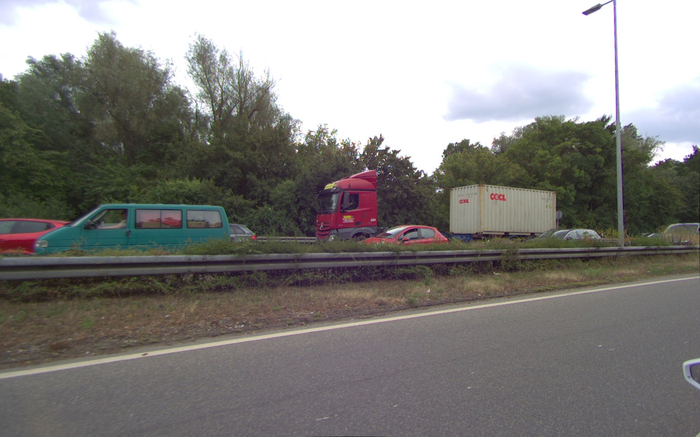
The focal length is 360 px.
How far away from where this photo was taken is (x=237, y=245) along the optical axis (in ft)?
21.8

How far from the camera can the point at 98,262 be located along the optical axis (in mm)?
5489

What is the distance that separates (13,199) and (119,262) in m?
26.1

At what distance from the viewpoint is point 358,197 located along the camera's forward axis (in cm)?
1604

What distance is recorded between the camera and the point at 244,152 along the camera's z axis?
28376 millimetres

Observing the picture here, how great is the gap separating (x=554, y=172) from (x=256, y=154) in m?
30.7

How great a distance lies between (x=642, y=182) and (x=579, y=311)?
51.3 metres

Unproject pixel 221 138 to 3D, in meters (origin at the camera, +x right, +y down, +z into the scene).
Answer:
(-10.02, -6.11, 27.48)

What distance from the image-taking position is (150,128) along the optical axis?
3014 cm

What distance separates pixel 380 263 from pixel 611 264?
356 inches

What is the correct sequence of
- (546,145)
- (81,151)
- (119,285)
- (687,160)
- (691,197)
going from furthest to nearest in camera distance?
(687,160) → (691,197) → (546,145) → (81,151) → (119,285)

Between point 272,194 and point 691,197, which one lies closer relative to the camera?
point 272,194

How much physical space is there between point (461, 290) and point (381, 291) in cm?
158

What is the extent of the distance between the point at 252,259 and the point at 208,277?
1145 millimetres

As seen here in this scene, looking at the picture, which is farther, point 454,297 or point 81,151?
point 81,151

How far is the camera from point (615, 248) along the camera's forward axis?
13135mm

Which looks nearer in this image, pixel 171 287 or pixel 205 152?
pixel 171 287

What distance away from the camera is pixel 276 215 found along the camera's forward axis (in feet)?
82.4

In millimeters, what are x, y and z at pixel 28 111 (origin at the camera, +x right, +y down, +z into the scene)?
(-25722, -8377, 28484)

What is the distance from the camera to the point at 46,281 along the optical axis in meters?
5.47

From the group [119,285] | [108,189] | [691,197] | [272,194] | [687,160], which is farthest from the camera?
[687,160]

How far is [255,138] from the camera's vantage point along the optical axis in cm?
2708

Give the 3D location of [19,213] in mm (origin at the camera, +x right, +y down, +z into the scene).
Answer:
(-21267, -480, 22905)
